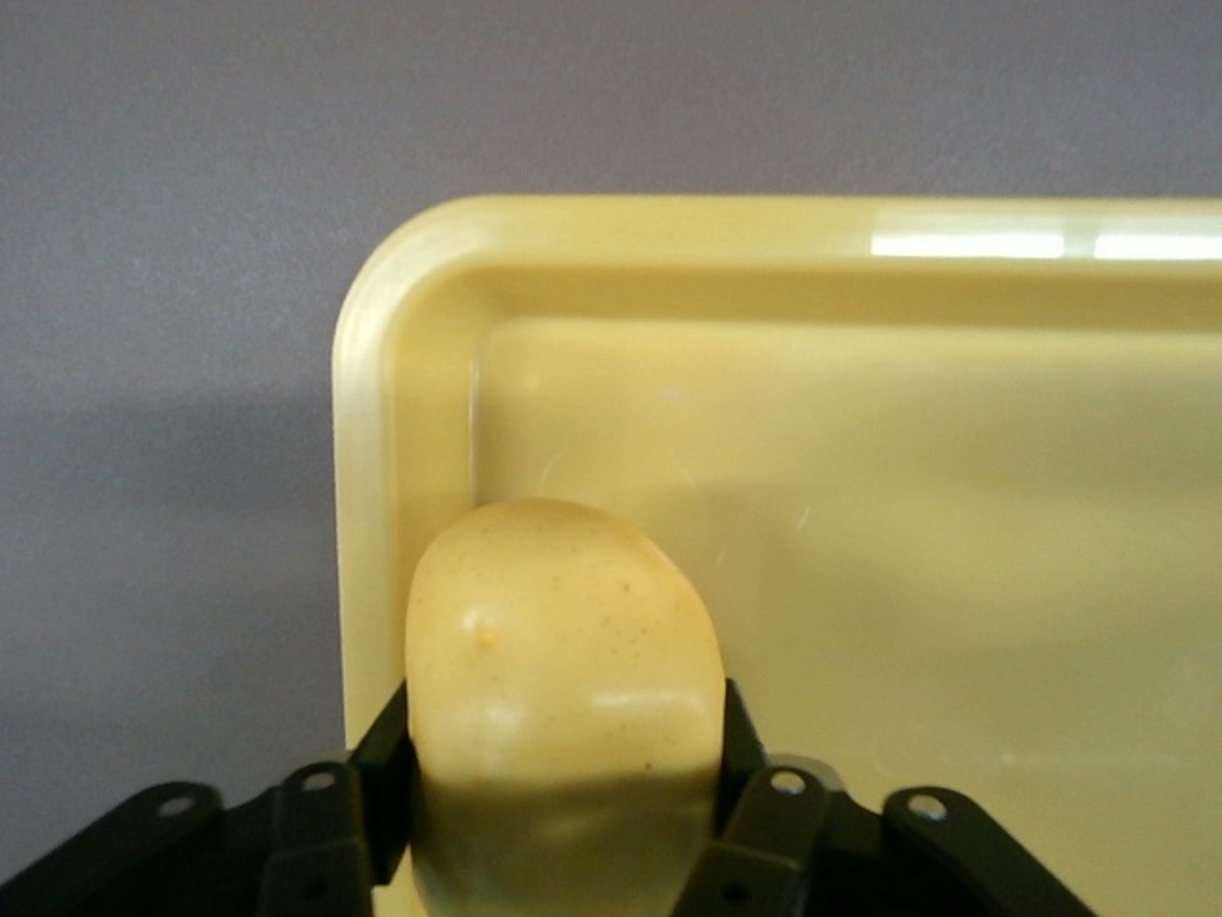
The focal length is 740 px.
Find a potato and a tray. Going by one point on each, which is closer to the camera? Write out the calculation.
Potato: pixel (566, 679), depth ≈ 11.5 cm
Tray: pixel (913, 430), depth ≈ 18.8 cm
Depths: 11.5 < 18.8
Closer to the camera: potato
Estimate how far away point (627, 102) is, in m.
0.184
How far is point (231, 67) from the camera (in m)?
0.195
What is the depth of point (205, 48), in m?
0.195
